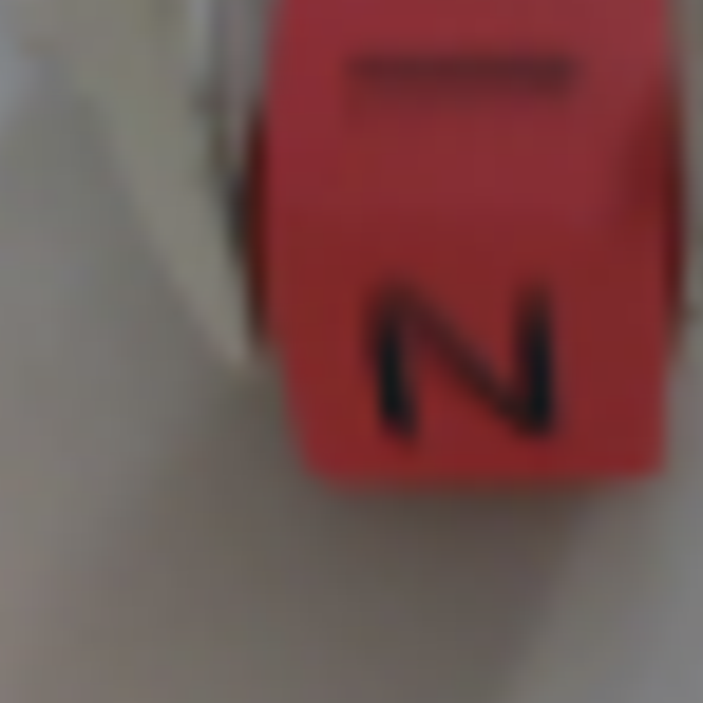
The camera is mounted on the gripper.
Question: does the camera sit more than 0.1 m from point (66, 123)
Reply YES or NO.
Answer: YES.

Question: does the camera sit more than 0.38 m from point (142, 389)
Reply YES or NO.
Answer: NO.

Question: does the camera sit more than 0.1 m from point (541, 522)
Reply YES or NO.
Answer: YES.

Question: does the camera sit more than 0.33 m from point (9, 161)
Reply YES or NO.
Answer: NO.

